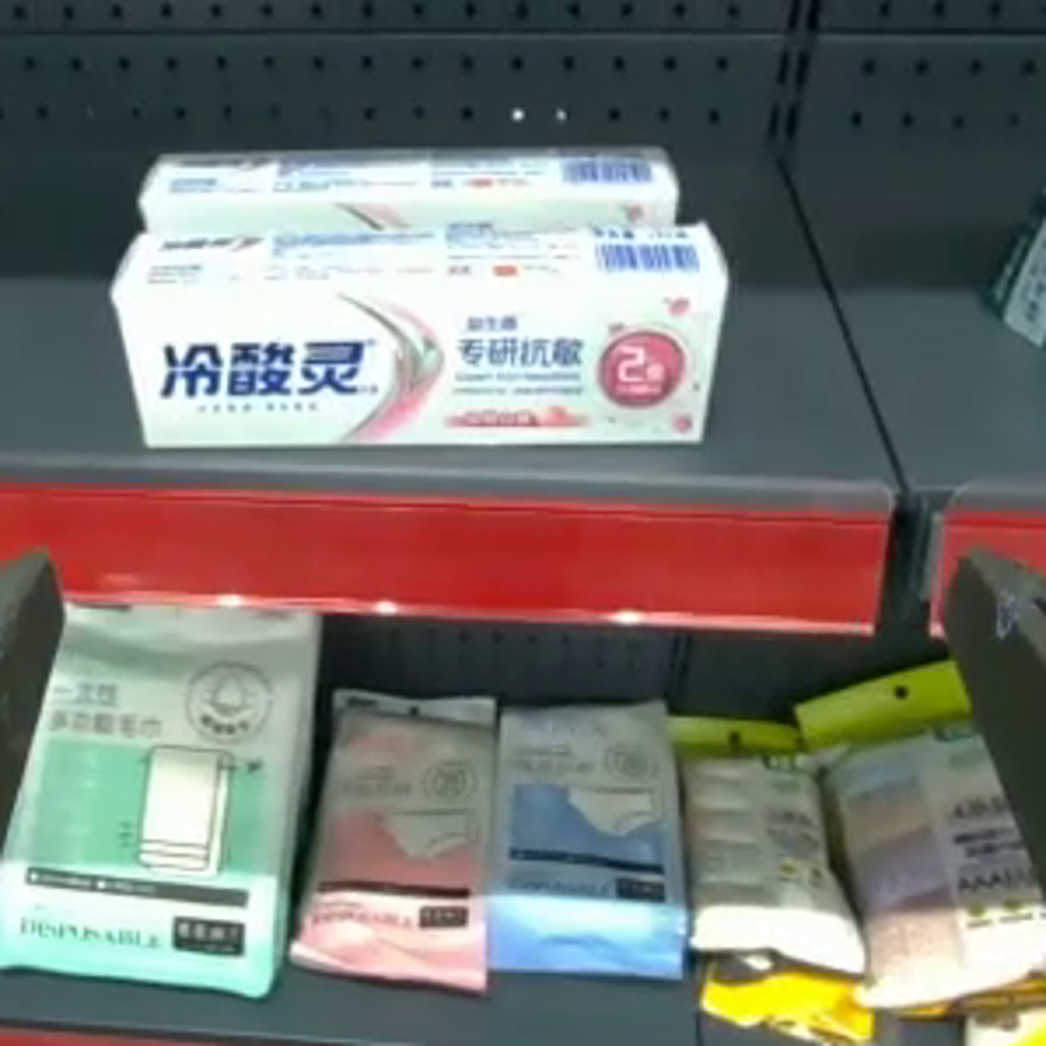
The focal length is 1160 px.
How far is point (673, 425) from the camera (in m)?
0.376
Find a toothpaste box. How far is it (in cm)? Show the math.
Pixel: (463, 334)
Edge pixels: (124, 339), (719, 334)
Span in the image = √((719 − 124)² + (339 − 334)²) = 595 px
True span ≈ 18.3 cm
Distance from the camera = focal length × true span / span in the image = 1160 × 18.3 / 595 = 35.7 cm
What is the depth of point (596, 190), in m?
0.400
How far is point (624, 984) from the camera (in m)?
0.690
